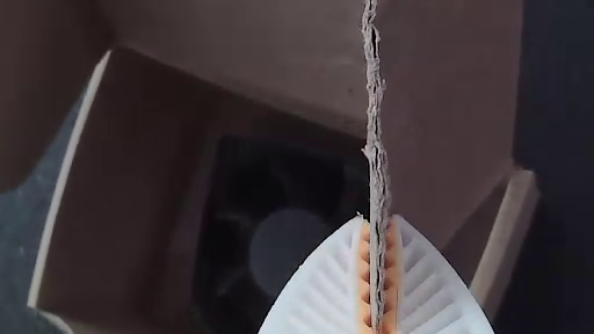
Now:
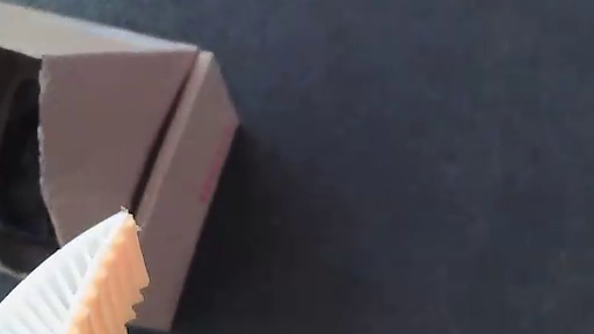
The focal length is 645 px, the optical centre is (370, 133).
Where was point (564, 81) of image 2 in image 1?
out of view
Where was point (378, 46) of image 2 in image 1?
out of view
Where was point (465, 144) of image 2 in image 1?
out of view
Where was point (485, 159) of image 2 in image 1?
out of view
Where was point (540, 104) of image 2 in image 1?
out of view
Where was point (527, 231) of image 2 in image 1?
out of view
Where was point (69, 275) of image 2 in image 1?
on the gripper
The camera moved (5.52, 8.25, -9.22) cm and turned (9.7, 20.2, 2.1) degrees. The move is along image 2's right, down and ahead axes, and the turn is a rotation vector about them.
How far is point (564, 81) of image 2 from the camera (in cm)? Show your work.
In image 1: out of view, so can't triangulate
Depth by eye ≈ 37.7 cm
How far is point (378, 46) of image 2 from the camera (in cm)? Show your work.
In image 1: out of view, so can't triangulate
Depth by eye ≈ 38.1 cm
